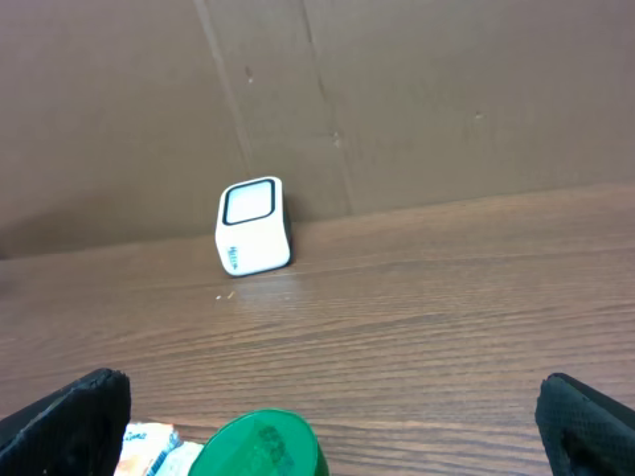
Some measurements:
Operator: Operator check: the green-lidded jar located at 263,444 left or right of TCP?
Robot: left
Operator: How far do you have to raise or lower the gripper, in its own frame, to point straight at the green-lidded jar located at 263,444?
Robot: down 10.2 centimeters
Operator: Estimate depth: the green-lidded jar located at 263,444.
Robot: 20.1 centimeters
